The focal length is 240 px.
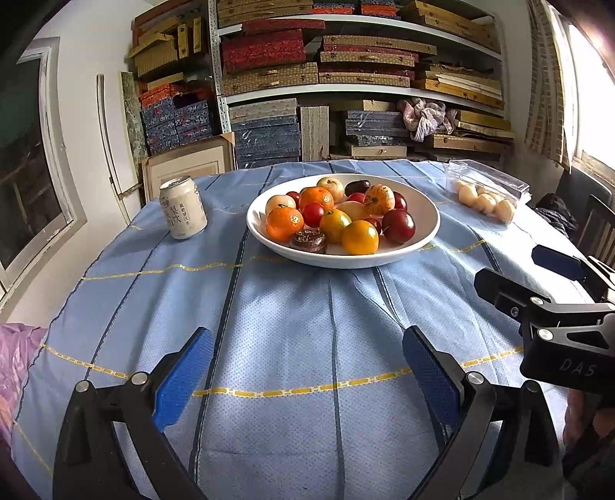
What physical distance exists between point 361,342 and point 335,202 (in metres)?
0.235

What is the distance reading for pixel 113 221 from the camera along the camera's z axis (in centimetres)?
103.6

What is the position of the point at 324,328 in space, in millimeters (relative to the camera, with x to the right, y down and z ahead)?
(14, 57, 196)

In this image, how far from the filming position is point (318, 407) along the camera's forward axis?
0.458 feet

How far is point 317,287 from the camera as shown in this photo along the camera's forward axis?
23.6cm

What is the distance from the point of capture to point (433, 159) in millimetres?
1231

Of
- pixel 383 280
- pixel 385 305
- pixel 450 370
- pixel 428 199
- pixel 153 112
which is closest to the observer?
pixel 450 370

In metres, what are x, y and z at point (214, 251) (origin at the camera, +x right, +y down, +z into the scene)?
(-0.130, -0.014, 0.306)

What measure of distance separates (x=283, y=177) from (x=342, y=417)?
50.4 cm

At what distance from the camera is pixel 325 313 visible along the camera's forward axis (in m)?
0.209

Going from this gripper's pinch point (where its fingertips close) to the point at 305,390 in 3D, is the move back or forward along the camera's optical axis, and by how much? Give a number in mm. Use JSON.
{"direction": "forward", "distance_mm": 21}

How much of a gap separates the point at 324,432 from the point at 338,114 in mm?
1539

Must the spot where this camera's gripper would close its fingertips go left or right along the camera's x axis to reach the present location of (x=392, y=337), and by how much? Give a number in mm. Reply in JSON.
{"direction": "right", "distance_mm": 69}

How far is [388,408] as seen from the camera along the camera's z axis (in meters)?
0.133

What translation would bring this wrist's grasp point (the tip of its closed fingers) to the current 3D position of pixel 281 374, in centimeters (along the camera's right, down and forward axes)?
(-2.0, 5.0, 3.2)

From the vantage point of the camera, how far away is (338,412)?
135mm

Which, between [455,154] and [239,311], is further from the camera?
[455,154]

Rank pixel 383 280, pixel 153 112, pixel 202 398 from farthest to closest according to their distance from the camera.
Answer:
pixel 153 112 → pixel 383 280 → pixel 202 398

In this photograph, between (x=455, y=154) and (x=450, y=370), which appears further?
(x=455, y=154)

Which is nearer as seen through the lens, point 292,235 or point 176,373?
point 176,373

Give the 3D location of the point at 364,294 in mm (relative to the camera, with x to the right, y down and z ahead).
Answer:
(54, 32, 222)

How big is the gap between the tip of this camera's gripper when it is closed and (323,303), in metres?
0.090

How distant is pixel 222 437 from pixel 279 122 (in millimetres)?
1429

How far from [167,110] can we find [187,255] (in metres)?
1.480

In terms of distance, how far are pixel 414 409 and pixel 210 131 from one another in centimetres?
159.3

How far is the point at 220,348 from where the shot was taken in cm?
18.1

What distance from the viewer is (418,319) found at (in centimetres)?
19.2
